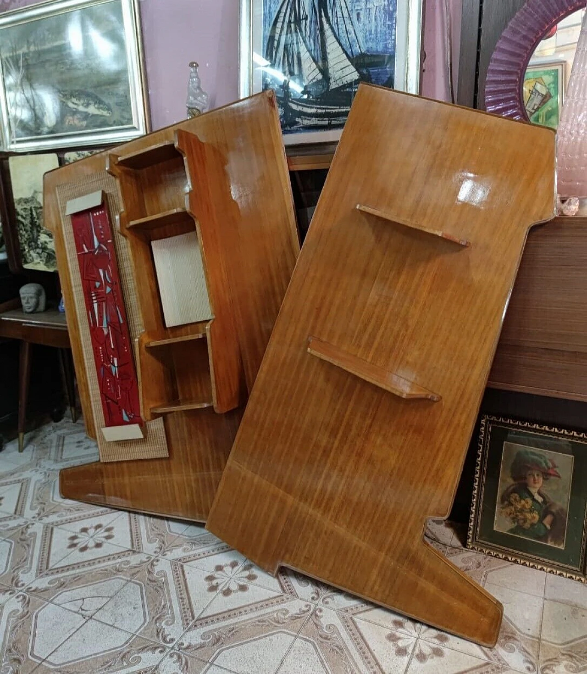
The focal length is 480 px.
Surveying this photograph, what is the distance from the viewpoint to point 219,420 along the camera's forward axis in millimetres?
1666

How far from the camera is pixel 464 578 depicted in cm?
123

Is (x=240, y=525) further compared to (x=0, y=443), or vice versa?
(x=0, y=443)

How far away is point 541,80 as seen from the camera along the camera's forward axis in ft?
4.53

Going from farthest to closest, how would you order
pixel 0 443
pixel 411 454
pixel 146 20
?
1. pixel 0 443
2. pixel 146 20
3. pixel 411 454

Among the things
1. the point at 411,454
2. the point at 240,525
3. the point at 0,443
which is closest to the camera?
the point at 411,454

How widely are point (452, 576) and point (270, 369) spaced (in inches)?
29.2

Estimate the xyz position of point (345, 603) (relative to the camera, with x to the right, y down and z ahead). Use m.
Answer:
(0.15, 0.77, 1.37)

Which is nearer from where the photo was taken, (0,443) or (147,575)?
(147,575)

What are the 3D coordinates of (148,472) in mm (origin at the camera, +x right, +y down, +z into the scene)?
(-548, 511, 1800)

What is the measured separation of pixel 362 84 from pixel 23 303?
1858 mm

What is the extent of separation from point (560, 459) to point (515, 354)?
44 centimetres

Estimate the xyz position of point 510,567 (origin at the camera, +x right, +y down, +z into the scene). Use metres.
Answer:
(0.69, 0.73, 1.51)

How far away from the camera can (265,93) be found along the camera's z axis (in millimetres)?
1398

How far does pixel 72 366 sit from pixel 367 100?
7.15 feet

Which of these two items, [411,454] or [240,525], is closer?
[411,454]

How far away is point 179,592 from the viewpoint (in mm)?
1429

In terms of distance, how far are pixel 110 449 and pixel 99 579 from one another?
49cm

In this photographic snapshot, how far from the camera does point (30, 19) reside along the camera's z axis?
216 cm

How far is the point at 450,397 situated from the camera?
123cm

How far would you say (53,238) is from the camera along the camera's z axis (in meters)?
1.96

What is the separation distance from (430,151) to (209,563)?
1396 mm

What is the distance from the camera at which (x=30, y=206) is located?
2.32 m
